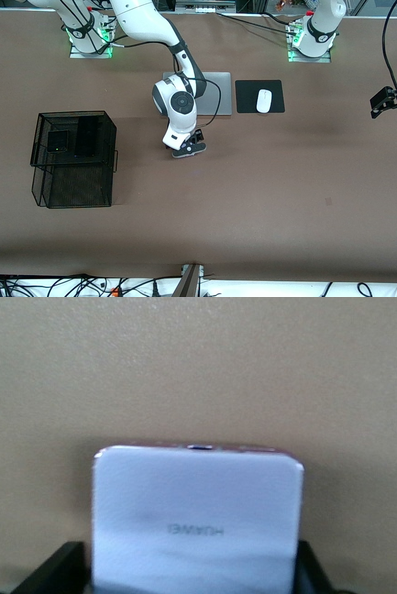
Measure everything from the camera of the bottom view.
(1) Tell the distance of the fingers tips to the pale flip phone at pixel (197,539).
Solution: About 44 mm.
